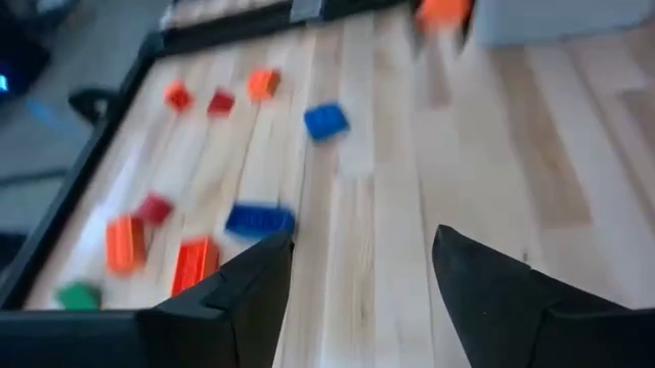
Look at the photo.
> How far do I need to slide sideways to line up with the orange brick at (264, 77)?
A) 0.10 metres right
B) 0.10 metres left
B)
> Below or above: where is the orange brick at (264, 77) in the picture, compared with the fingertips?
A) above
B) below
A)
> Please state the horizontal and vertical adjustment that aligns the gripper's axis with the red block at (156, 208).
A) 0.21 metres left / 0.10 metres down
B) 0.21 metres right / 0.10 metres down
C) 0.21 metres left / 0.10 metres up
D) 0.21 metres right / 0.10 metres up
A)
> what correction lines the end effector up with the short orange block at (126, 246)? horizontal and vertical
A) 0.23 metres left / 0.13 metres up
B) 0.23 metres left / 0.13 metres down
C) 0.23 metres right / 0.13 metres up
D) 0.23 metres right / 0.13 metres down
B)
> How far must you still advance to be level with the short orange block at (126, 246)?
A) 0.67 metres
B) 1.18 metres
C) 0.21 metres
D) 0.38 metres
C)
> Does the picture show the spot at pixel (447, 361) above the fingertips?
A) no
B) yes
A)
